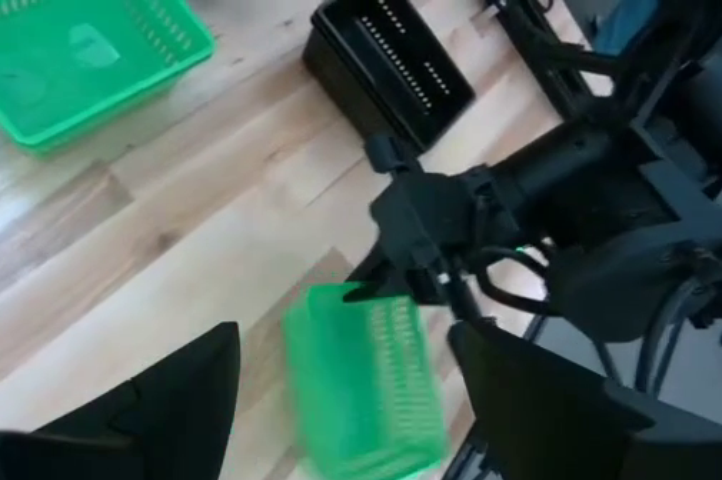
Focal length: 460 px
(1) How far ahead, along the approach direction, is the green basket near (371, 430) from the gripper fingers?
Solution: Roughly 23.1cm
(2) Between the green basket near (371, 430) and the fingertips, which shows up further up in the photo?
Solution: The fingertips
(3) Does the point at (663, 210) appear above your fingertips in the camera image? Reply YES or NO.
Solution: YES
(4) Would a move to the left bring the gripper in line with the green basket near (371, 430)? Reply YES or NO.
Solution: NO
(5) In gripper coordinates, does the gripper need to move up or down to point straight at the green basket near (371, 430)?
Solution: Down
